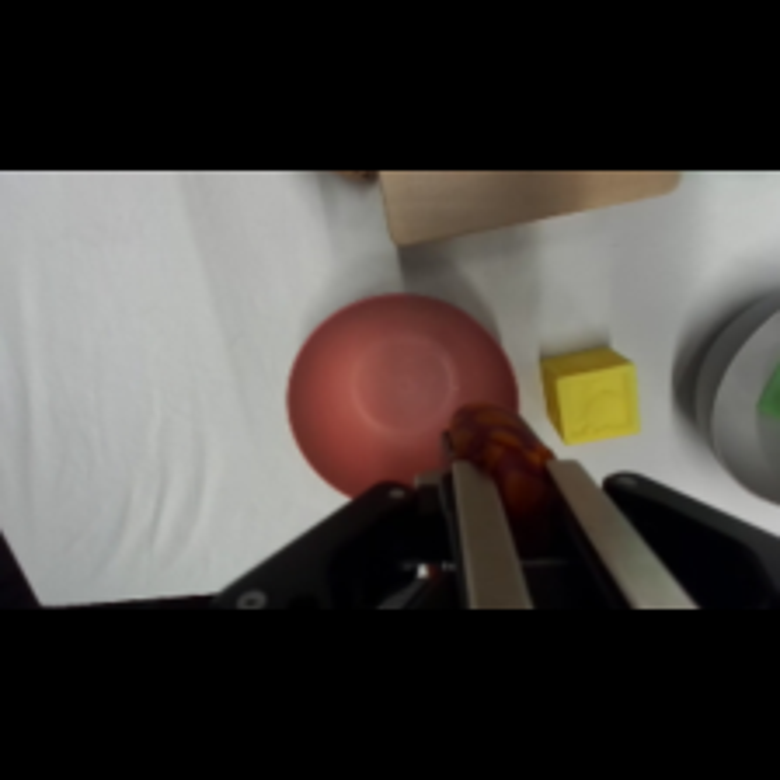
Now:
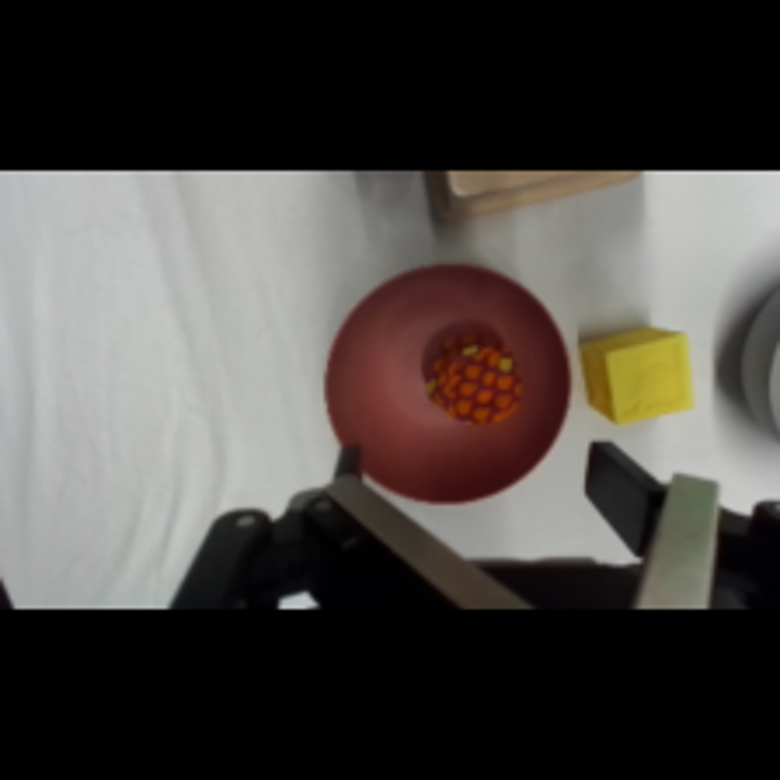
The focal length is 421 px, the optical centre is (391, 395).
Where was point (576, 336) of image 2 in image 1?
[537, 353]
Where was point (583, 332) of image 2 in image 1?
[544, 350]
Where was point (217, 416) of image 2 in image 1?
[196, 416]
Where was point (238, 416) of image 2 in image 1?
[215, 417]
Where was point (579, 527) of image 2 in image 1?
hidden
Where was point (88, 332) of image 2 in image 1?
[74, 336]
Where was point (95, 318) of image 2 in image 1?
[79, 323]
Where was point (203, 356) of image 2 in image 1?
[181, 362]
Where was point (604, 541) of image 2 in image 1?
hidden
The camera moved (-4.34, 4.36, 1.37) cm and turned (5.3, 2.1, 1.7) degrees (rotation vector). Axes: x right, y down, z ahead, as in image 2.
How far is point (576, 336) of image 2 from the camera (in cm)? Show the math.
Match in image 1: (537, 353)
Lens distortion: small
With the camera's turn undone = (537, 353) rotated by (-5.3, -2.1, -1.7) degrees = (518, 388)
Parallax in x = 518 - 576 = -58 px
Pixels from centre = 518 - 391 = 127 px
Depth = (focal length * move right - pixels from centre * move ahead) / parallax = (421 * (-4.34) - 127 * 1.37) / (-58) = (-1827.14 - 173.99) / (-58) = -2001.13 / (-58) = 34.5 cm
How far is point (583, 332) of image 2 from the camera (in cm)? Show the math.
Match in image 1: (544, 350)
Lens distortion: small
With the camera's turn undone = (544, 350) rotated by (-5.3, -2.1, -1.7) degrees = (525, 385)
Parallax in x = 525 - 583 = -58 px
Pixels from centre = 525 - 391 = 134 px
Depth = (focal length * move right - pixels from centre * move ahead) / parallax = (421 * (-4.34) - 134 * 1.37) / (-58) = (-1827.14 - 183.58) / (-58) = -2010.72 / (-58) = 34.7 cm
